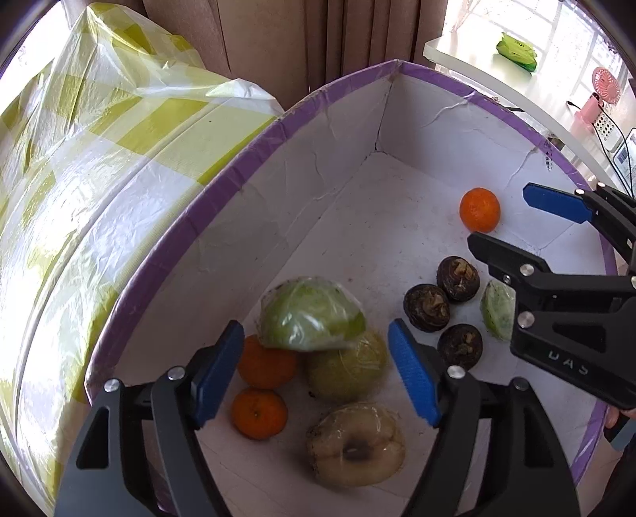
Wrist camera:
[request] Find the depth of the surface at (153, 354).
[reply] approx. 9.1 centimeters
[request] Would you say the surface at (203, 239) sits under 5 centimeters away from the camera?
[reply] nope
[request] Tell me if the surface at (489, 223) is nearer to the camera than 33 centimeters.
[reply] yep
